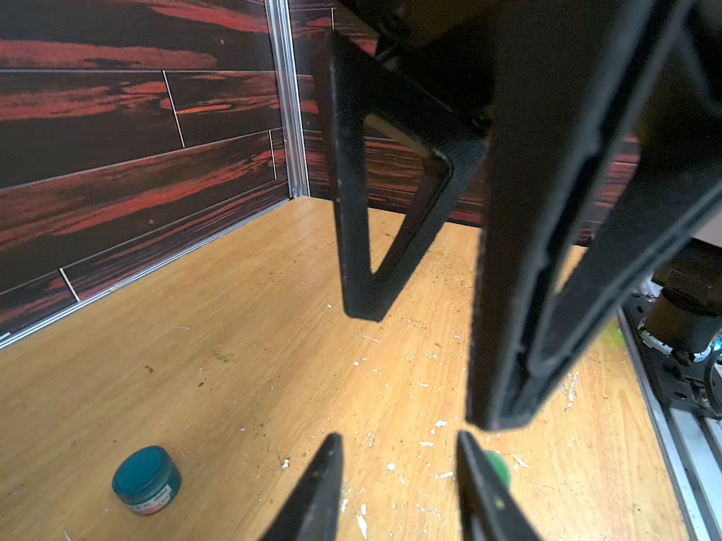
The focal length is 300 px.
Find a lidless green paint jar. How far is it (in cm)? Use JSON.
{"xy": [145, 483], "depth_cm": 21.3}
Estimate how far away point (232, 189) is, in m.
0.637
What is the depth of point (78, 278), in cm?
43.1
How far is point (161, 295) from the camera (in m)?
0.438
